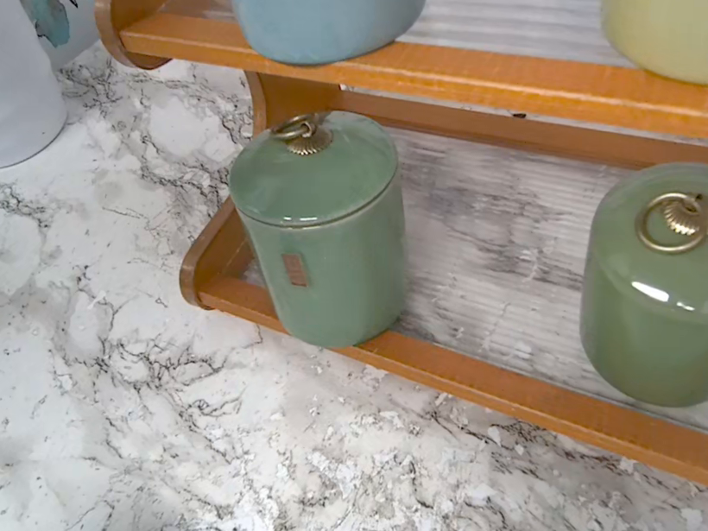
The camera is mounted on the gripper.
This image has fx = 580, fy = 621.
Need depth of point x=306, y=134 from the camera. (in cm) Answer: around 26.2 cm
Need depth of point x=615, y=281 from the camera. (in cm) Answer: around 21.8 cm
Need depth of point x=439, y=424 from the camera. (in cm) Answer: around 29.4 cm
Need depth of point x=559, y=85 from the camera. (in cm) Answer: around 18.6 cm
